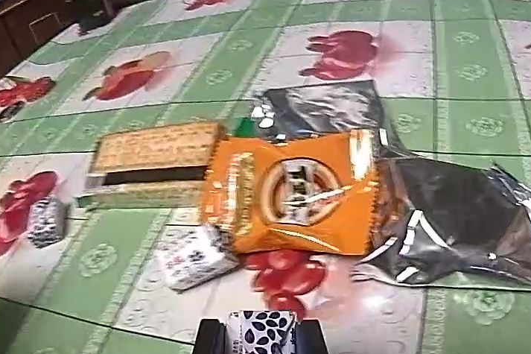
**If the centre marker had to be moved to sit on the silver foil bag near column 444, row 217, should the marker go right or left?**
Right

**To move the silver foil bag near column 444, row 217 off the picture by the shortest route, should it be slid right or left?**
Right

